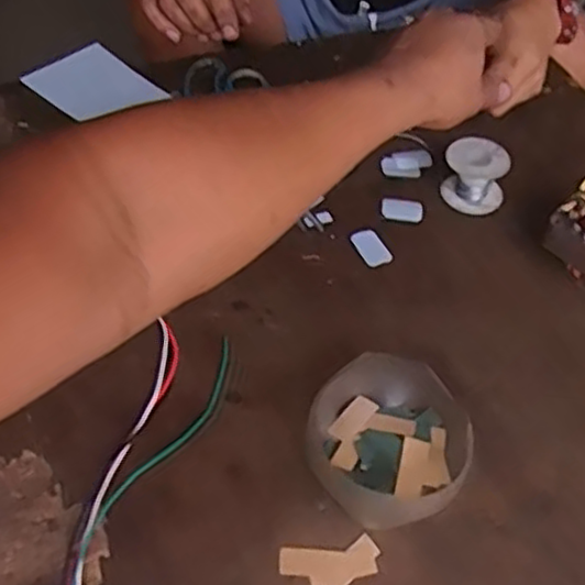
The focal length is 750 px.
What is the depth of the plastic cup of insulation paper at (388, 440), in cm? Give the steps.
Opposite edges: (386, 353), (386, 530)
True size ≈ 10.3 cm
Size in the image = 530 − 353 = 177 px
Distance from the camera = focal length × true size ÷ size in the image = 750 × 10.3 ÷ 177 = 43.6 cm
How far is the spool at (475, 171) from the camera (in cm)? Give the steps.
Opposite edges: (475, 136), (475, 216)
True size ≈ 6.6 cm
Size in the image = 216 − 136 = 80 px
Distance from the camera = focal length × true size ÷ size in the image = 750 × 6.6 ÷ 80 = 61.9 cm
